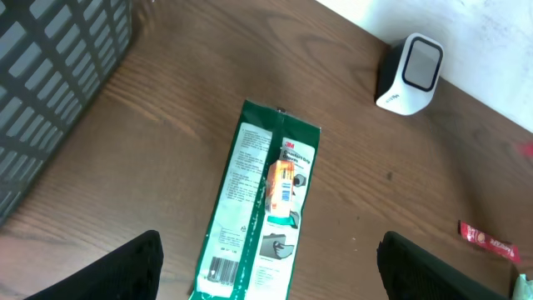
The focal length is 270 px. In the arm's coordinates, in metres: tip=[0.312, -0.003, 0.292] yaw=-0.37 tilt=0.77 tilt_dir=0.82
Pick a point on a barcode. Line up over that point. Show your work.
Barcode: at (222, 269)
Going straight down, the gripper lands at: (191, 224)
Offset right in the image ≈ 0.044 m
Offset up in the image ≈ -0.058 m
Image right, in the arm's axes = (cos(yaw), sin(yaw)) = (cos(-0.37), sin(-0.37)) = (0.932, -0.362)
Image up, in the arm's axes = (-sin(yaw), cos(yaw)) = (0.362, 0.932)
Move = offset right * image right + offset up * image up = 0.044 * (0.932, -0.362) + (-0.058) * (0.362, 0.932) = (0.020, -0.070) m
Goal = tip + move = (0.312, -0.003) + (0.020, -0.070) = (0.332, -0.073) m
Distance to move = sqrt(0.020^2 + (-0.070)^2) = 0.073 m
Lined up already (within 0.02 m)? 0.073 >= 0.02, so no
